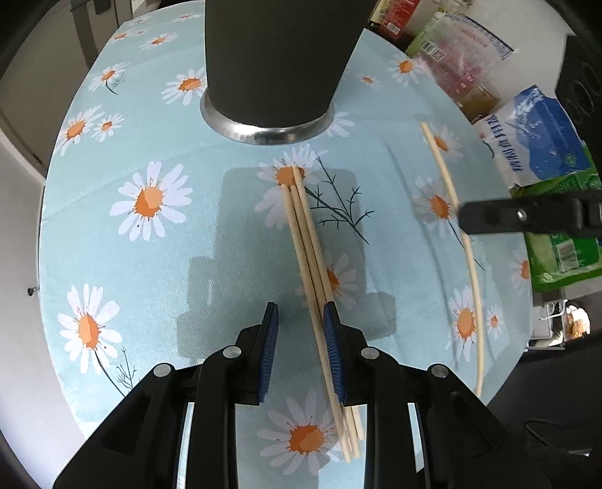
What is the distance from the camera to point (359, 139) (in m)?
0.180

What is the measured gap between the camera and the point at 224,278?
0.420 ft

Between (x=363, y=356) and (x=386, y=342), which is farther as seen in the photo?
(x=386, y=342)

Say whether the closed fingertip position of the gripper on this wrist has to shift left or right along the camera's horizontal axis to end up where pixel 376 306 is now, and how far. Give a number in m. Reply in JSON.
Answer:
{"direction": "right", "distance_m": 0.048}

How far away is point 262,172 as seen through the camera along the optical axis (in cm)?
15.1

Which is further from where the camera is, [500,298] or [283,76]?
[500,298]

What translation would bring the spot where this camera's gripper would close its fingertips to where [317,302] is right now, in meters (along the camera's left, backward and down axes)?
(-0.009, -0.005, -0.005)

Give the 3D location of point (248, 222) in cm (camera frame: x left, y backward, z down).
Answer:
(3.4, -14.0, -1.8)

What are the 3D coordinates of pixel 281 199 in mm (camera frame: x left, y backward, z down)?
(14, -149, -34)

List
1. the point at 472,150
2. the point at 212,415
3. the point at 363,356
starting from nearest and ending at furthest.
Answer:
the point at 212,415
the point at 363,356
the point at 472,150

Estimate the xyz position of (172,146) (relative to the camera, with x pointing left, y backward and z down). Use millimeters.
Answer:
(98, -142, -80)

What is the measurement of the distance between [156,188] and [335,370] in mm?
152

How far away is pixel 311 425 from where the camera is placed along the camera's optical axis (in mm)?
114

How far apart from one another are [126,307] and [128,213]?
0.203 feet

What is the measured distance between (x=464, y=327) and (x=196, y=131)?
27.2 centimetres

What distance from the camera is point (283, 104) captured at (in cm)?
13.3

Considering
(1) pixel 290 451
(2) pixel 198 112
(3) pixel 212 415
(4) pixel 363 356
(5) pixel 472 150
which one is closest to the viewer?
(3) pixel 212 415

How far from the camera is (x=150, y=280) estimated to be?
4.61 inches

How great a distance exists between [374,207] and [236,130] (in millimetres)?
117

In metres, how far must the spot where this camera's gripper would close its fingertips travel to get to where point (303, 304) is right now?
0.005

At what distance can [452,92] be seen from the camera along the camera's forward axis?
19.5cm

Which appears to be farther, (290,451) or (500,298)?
(500,298)

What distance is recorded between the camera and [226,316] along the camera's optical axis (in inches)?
4.83

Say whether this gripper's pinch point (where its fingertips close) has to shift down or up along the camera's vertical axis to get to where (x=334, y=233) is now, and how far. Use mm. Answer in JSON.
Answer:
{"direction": "up", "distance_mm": 47}

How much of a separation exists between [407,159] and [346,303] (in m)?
0.145

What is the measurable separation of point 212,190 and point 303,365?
0.404ft

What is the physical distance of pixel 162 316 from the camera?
0.373ft
